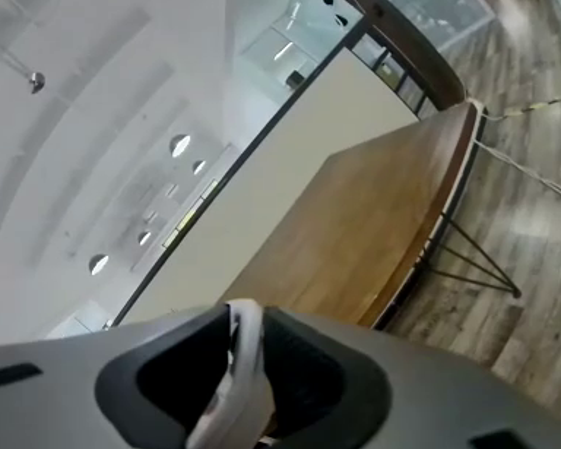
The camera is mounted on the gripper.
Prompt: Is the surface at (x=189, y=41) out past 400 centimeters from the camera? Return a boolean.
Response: False

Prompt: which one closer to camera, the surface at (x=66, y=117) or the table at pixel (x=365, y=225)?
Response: the table at pixel (x=365, y=225)

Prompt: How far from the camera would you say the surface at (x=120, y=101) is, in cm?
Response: The camera is 274.6 centimeters from the surface at (x=120, y=101).

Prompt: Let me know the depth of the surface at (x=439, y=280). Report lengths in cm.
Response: Around 93.7 centimeters.

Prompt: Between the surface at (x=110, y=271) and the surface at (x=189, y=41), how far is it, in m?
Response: Estimated: 6.199 meters.

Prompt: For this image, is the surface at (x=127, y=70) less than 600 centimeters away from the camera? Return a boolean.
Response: True

